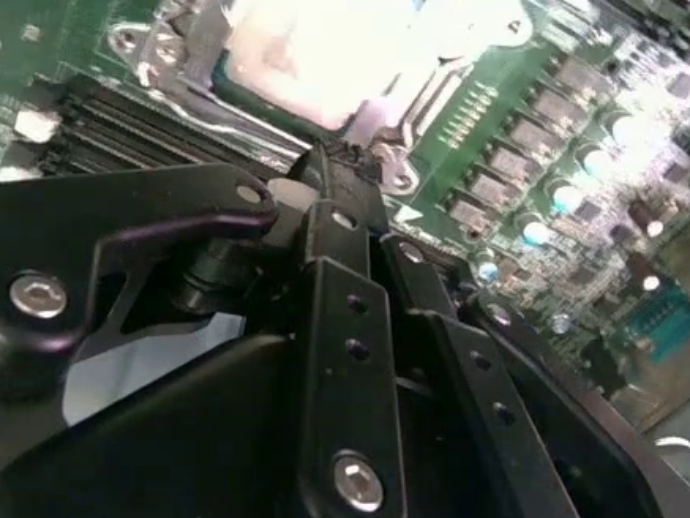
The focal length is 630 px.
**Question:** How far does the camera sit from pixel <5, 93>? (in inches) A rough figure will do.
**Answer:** Approx. 7in.

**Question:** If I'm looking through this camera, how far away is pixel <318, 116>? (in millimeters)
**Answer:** Approx. 179mm.

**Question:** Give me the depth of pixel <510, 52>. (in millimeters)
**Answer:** Approx. 177mm.

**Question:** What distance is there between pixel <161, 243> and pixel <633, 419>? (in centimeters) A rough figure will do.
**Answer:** Approx. 19cm.

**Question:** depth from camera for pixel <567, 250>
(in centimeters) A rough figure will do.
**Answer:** Approx. 22cm.

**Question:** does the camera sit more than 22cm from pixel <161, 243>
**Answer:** No.

